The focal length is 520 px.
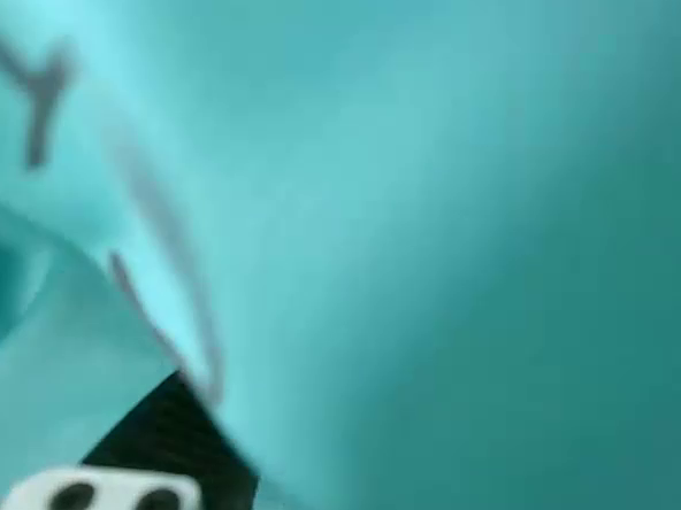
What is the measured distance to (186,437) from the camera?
3.52 inches

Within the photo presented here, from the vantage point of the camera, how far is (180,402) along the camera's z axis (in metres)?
0.10

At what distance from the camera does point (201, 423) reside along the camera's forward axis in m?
0.09

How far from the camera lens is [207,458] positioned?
0.09m

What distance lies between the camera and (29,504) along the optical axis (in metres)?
0.07

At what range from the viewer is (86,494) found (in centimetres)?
7.3

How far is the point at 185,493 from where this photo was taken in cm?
7.3
